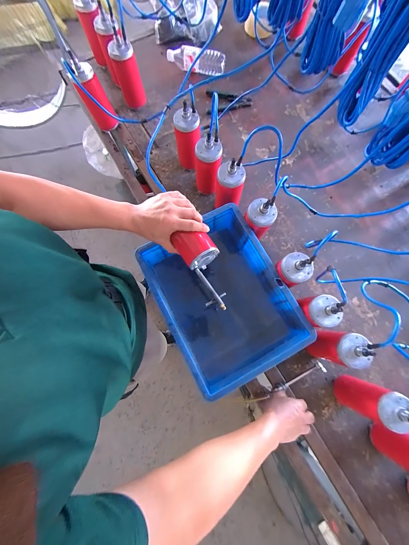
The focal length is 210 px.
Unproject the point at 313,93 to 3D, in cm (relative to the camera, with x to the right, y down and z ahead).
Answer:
(40.1, -66.1, 77.4)

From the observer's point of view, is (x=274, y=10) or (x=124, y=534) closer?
(x=124, y=534)

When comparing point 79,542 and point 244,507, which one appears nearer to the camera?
point 79,542

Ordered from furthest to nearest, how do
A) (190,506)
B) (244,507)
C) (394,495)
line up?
1. (244,507)
2. (394,495)
3. (190,506)

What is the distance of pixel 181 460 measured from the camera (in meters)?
0.347

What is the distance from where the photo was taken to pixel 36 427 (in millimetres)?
195

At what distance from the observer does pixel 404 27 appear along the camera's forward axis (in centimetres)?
28.9

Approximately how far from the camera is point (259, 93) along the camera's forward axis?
79.0 centimetres

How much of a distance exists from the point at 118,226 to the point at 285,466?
156.7cm

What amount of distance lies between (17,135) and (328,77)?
1.761 m

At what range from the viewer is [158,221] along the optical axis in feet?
1.422

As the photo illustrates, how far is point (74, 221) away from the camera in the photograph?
0.408 metres

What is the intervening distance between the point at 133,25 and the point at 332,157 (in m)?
0.930

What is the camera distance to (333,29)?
362 mm

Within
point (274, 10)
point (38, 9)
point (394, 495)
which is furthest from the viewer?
point (38, 9)

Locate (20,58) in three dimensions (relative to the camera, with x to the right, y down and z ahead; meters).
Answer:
(-1.140, -1.329, 1.304)

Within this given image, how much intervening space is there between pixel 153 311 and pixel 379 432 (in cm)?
112.8

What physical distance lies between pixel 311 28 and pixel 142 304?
671 mm

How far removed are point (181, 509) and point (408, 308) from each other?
0.762 meters

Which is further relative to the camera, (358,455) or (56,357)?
(358,455)

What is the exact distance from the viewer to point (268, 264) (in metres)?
0.526

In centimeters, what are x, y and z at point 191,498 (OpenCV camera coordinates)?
(-1.9, 32.3, 29.9)

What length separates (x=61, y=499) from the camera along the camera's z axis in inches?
8.05
